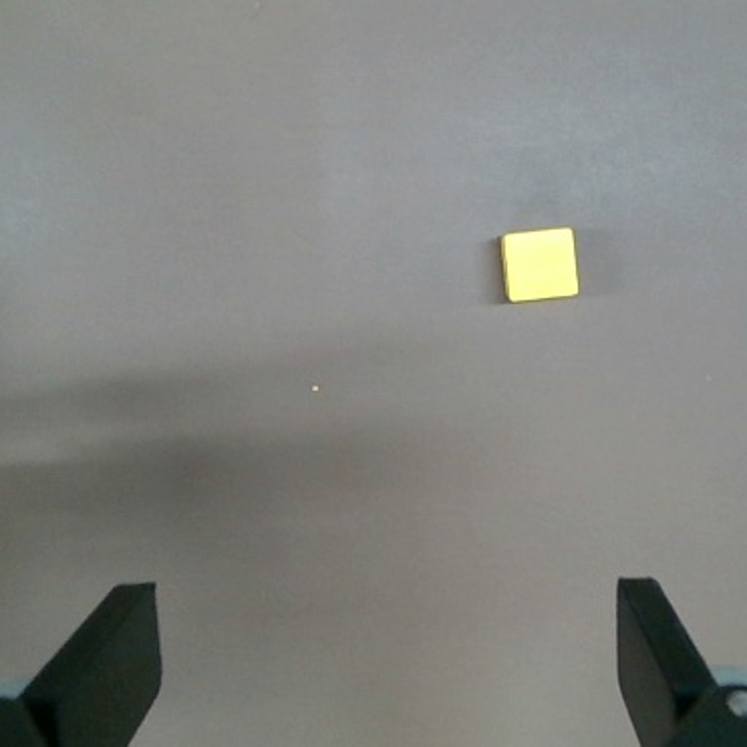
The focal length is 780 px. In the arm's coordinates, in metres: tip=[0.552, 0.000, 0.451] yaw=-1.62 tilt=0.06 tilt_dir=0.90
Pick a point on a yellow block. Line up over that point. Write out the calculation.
Yellow block: at (540, 262)
Where the gripper would land: (447, 338)
Error right in the picture ≈ 0.070 m
Error up in the picture ≈ 0.060 m
Picture right, in the arm's axes = (cos(yaw), sin(yaw)) = (cos(-1.62), sin(-1.62)) = (-0.049, -0.999)
Picture up, in the arm's axes = (-sin(yaw), cos(yaw)) = (0.999, -0.049)
Move = error right × picture right + error up × picture up = 0.070 × (-0.049, -0.999) + 0.060 × (0.999, -0.049) = (0.057, -0.073) m
Goal = tip + move = (0.552, 0.000) + (0.057, -0.073) = (0.609, -0.073) m
Distance to move = √(0.057² + (-0.073)²) = 0.093 m
Lined up already (within 0.02 m)? 0.093 ≥ 0.02, so no
